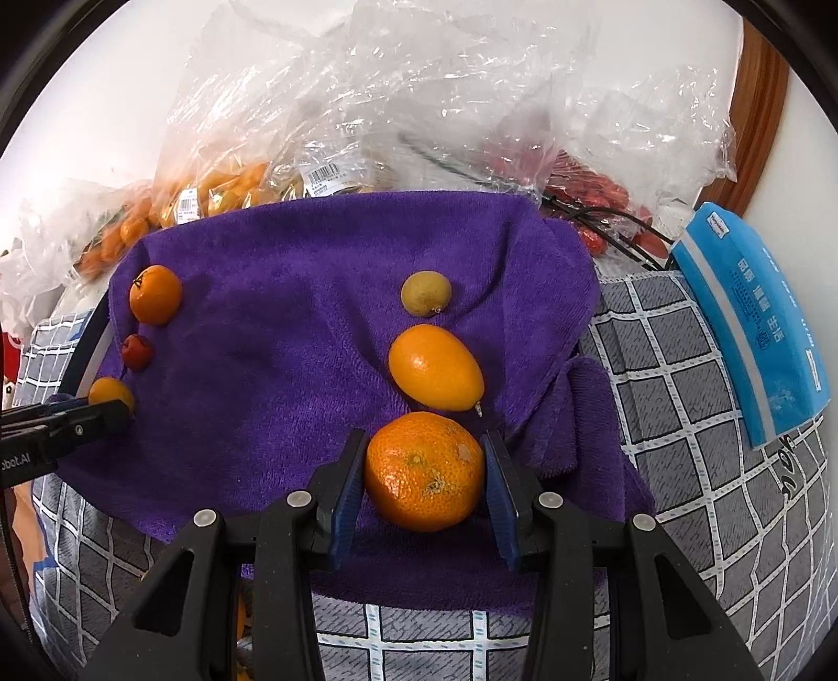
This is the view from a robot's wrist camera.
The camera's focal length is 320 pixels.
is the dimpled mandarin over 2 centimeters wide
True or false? True
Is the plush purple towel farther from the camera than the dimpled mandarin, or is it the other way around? The plush purple towel
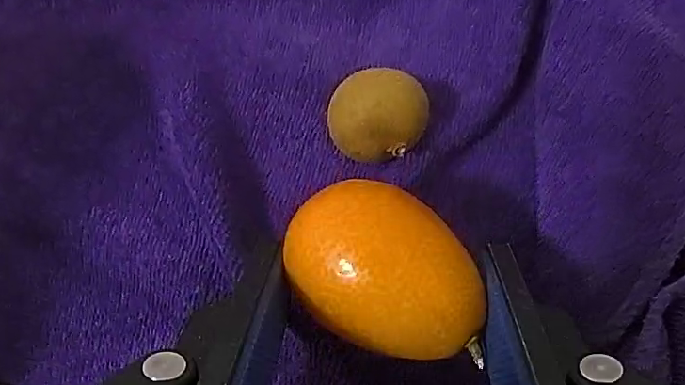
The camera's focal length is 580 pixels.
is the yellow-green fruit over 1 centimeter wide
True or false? True
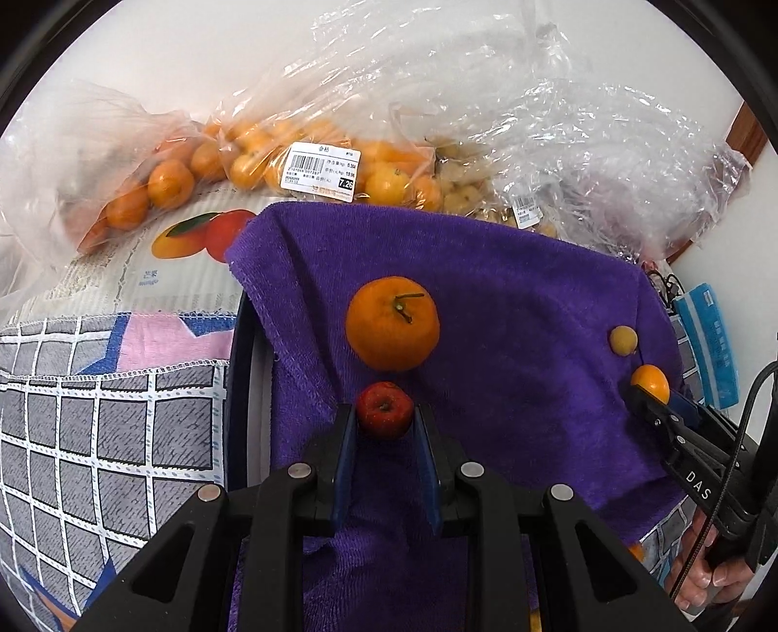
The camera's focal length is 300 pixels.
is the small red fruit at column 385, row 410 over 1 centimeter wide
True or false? True
